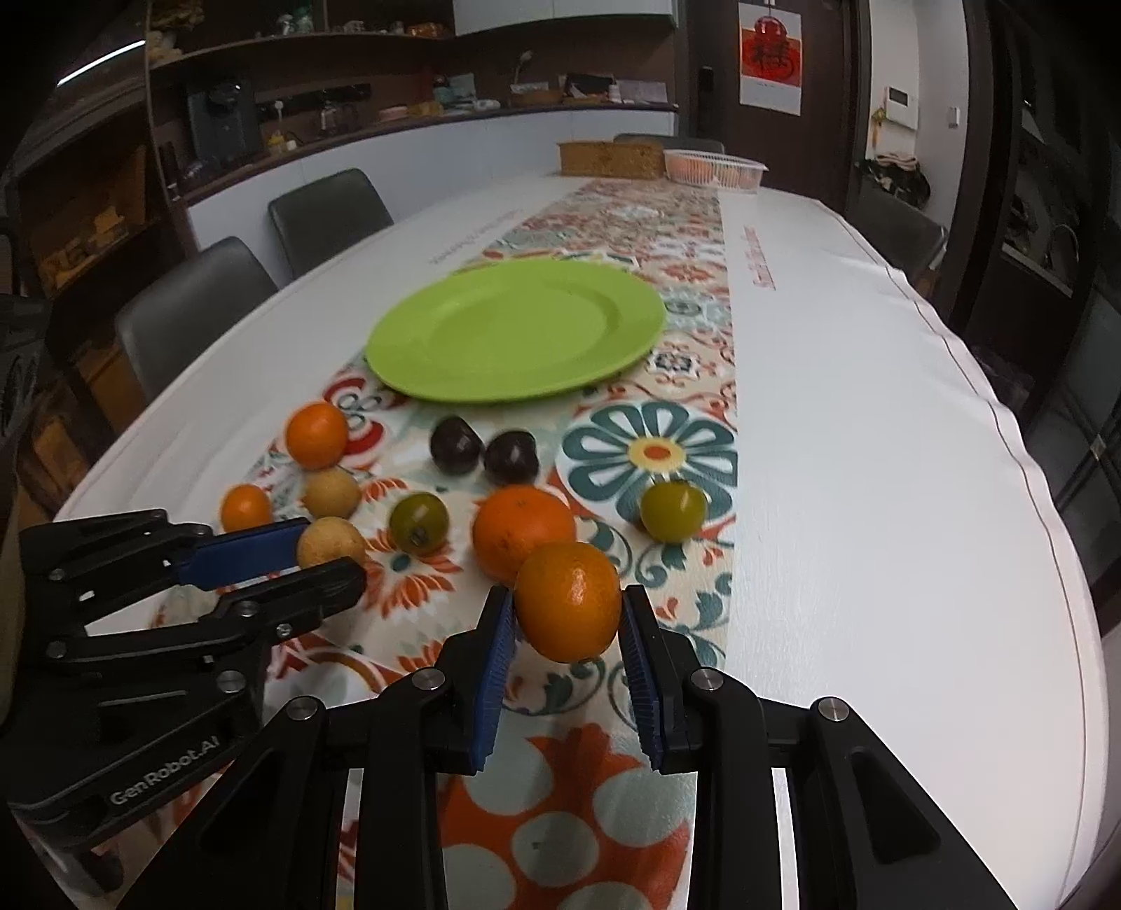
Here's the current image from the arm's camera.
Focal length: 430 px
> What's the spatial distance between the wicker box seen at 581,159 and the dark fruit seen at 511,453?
approx. 1052 millimetres
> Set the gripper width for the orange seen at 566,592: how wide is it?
approx. 29 millimetres
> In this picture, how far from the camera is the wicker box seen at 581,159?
approx. 871 millimetres
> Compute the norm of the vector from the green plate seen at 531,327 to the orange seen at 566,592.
approx. 248 millimetres
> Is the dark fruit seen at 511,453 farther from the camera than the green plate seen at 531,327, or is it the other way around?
the green plate
